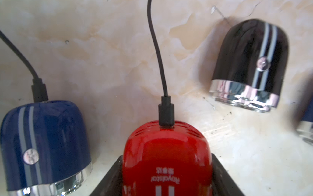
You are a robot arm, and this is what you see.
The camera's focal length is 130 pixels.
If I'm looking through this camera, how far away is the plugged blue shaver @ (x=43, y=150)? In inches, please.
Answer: Around 3.8in
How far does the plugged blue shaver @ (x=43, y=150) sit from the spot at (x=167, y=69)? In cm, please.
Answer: Around 11.3cm
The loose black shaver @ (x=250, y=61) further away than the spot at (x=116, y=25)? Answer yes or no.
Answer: No
